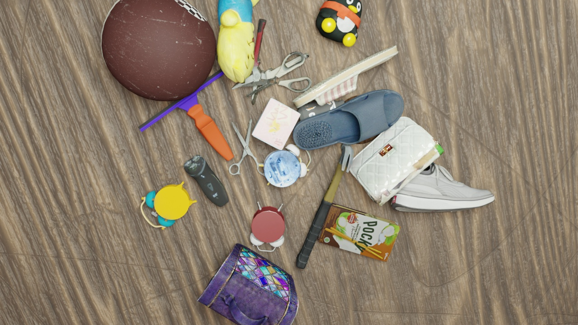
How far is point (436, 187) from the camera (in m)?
0.962
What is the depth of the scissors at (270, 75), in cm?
97.2
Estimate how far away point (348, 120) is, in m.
0.893
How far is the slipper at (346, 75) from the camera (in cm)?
93.7
